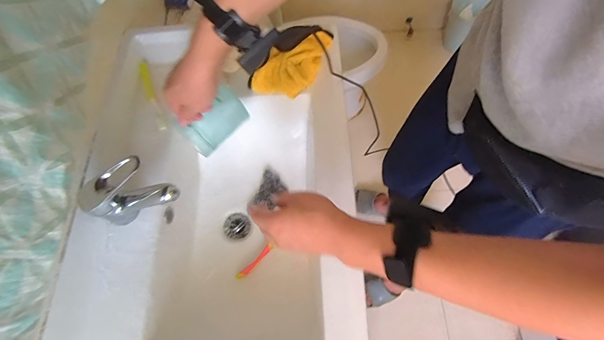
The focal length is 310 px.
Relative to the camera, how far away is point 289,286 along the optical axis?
0.575 m

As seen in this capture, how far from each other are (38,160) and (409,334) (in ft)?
4.543

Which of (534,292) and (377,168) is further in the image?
(377,168)

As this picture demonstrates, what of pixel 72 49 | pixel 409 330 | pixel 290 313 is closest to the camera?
pixel 72 49

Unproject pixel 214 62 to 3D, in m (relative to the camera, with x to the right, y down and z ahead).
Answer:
(-0.117, -0.144, 0.411)

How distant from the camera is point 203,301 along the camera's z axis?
55.8cm

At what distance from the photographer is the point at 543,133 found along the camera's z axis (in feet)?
0.939

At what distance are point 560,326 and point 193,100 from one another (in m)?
0.459

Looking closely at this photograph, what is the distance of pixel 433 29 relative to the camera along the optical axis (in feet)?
5.778

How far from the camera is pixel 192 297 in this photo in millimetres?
564

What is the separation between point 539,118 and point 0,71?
428mm

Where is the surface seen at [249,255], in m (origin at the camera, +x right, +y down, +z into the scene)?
(-0.108, 0.176, 0.632)

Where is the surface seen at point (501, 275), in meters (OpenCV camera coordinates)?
(0.164, 0.087, 0.251)

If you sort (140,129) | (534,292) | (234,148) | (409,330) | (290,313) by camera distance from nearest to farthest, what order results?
(534,292) → (290,313) → (140,129) → (234,148) → (409,330)

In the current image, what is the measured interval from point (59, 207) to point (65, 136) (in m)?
0.057

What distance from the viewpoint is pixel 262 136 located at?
2.401 ft

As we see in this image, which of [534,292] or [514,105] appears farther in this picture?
[514,105]

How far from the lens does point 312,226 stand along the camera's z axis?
1.162 feet

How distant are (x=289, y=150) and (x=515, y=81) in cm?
51.1

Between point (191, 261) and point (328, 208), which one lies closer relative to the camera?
point (328, 208)

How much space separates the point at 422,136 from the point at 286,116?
1.638 ft

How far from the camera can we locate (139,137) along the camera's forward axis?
0.603 metres

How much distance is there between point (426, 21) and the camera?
1.723 metres
